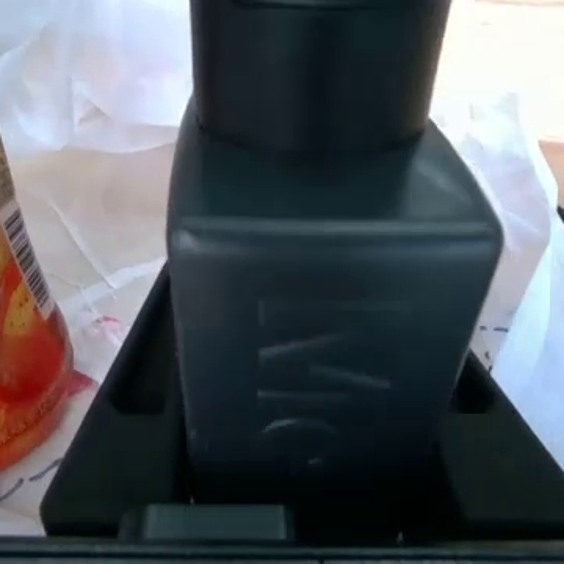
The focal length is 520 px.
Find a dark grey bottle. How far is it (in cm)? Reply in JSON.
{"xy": [337, 232], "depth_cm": 5.5}
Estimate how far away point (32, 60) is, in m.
0.20
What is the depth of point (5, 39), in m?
0.20
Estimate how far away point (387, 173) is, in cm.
6.1
